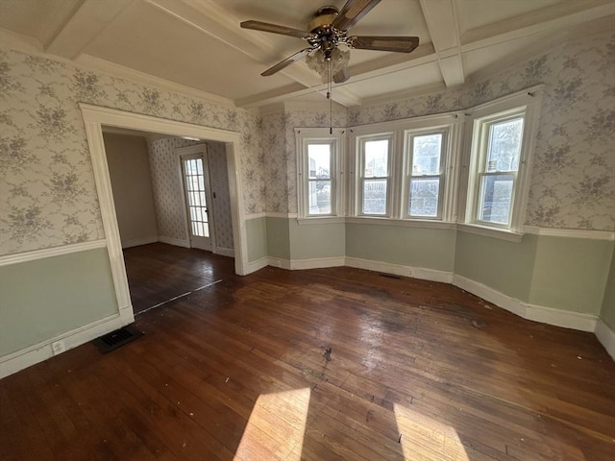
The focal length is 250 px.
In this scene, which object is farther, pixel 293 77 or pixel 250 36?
pixel 293 77

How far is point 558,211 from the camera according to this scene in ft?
7.75

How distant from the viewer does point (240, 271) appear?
13.3 feet

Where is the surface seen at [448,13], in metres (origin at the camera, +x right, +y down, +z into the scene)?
(0.97, -1.50, 1.73)

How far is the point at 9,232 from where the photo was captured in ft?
6.47

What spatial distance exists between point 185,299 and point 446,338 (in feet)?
10.0

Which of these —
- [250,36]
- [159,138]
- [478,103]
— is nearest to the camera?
[250,36]

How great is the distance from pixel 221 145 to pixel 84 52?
2.69 meters

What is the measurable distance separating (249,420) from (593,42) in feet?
12.8

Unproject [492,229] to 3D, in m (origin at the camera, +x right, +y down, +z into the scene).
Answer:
(2.13, -0.02, 2.88)

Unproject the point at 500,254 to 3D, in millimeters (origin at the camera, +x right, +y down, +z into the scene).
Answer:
(2199, 269, 2854)

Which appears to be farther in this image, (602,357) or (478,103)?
(478,103)

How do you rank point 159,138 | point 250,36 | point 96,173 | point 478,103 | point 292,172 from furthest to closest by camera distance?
point 159,138
point 292,172
point 478,103
point 96,173
point 250,36

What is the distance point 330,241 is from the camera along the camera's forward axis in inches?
167

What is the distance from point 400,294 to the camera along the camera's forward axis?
128 inches

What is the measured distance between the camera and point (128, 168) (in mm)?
6000

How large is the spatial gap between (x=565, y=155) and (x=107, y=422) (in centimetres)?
416

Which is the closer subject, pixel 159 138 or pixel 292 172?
pixel 292 172

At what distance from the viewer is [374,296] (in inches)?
127

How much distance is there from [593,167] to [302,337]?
300 cm

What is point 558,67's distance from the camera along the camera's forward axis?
222 cm

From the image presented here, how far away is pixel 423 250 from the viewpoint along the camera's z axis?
3.64 metres

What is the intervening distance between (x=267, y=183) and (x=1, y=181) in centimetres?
286
